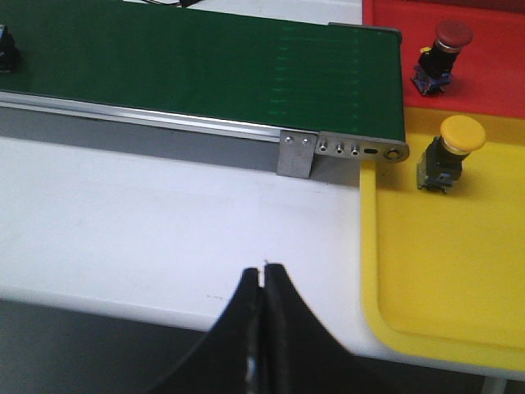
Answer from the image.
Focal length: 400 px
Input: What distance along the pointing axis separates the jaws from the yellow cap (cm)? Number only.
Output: 24.4
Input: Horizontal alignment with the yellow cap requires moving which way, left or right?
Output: right
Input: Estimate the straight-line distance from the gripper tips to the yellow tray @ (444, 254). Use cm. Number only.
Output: 29.9
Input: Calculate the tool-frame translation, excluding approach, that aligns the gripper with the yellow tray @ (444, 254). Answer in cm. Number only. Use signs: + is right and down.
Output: 16.1, 11.4
